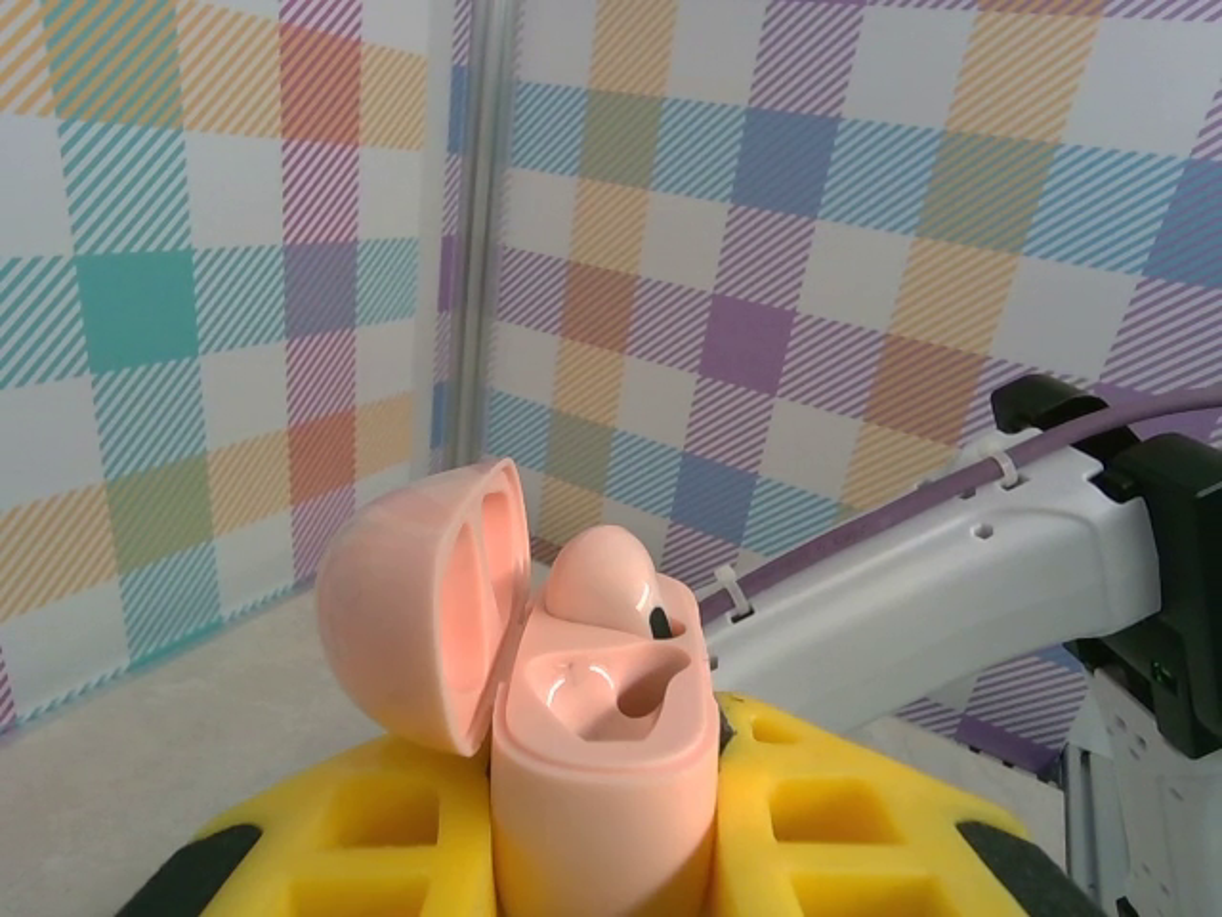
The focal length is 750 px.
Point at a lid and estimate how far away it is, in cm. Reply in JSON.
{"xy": [422, 587], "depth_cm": 7.3}
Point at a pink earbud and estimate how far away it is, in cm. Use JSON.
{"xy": [604, 577], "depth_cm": 9.6}
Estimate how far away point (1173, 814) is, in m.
0.301
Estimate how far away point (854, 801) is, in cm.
7.6
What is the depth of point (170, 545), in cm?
65.8
